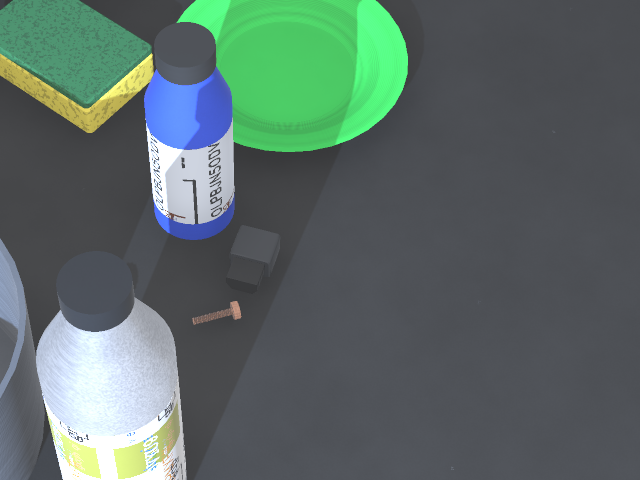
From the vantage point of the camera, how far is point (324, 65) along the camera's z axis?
0.903 metres

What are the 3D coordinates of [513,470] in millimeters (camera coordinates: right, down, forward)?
(97, 116, 758)

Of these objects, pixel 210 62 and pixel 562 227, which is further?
pixel 562 227

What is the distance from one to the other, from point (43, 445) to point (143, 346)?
16.4cm

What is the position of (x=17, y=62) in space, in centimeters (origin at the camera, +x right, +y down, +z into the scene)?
(-17.4, -10.2, 86.7)

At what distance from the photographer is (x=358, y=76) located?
35.31 inches

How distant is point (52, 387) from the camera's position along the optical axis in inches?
24.68

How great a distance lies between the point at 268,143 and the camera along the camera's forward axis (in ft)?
2.799

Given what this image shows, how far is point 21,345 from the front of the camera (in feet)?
2.230

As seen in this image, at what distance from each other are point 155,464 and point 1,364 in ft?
0.463

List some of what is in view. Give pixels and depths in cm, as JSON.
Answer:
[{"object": "plate", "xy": [304, 68], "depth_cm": 90.1}]

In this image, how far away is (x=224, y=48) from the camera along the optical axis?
90.7 centimetres

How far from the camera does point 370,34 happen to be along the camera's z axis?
2.980 feet

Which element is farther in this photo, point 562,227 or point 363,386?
point 562,227

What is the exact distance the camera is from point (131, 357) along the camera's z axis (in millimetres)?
616

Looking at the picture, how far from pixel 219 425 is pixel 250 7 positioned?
0.282m

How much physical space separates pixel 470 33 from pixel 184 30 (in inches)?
9.72

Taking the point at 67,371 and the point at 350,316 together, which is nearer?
the point at 67,371
